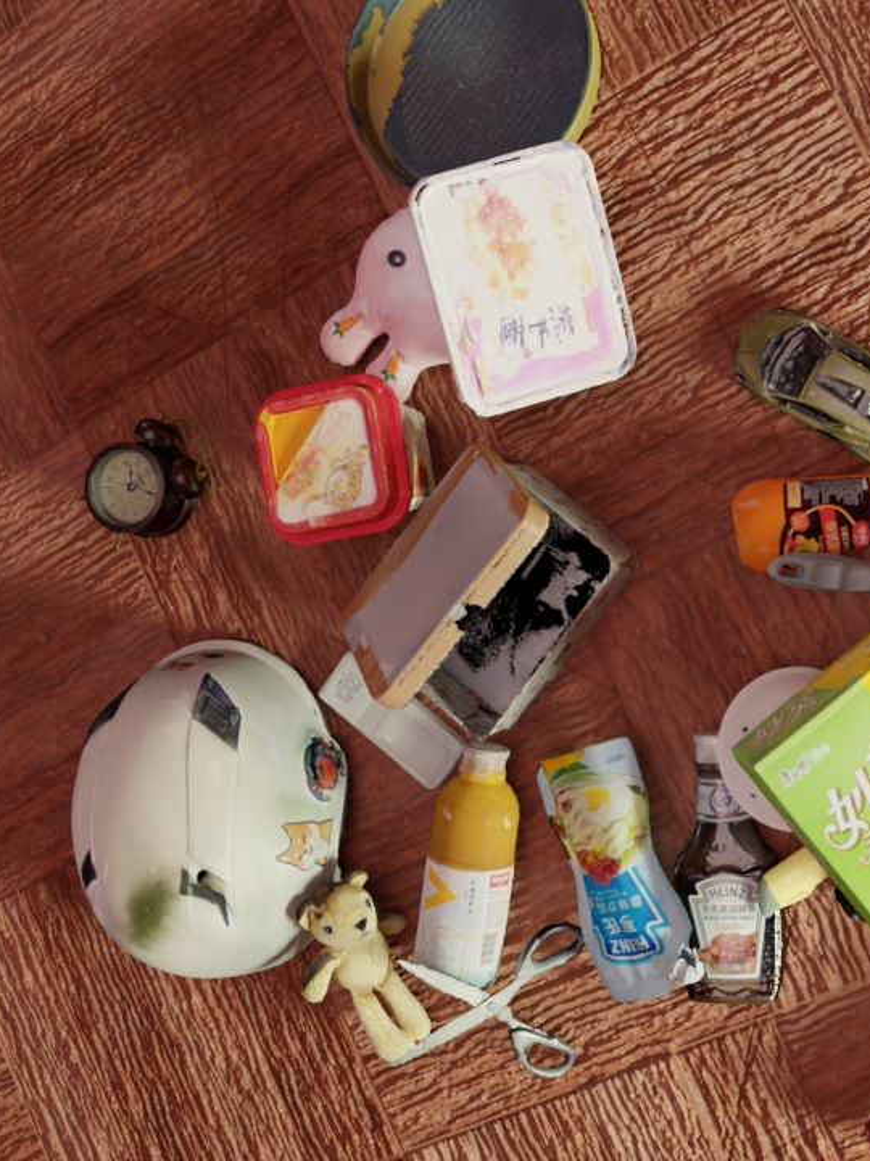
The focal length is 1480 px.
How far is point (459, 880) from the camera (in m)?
1.102
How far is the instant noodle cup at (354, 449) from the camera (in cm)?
112.1
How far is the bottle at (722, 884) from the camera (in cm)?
108.1
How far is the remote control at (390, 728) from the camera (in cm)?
117.6
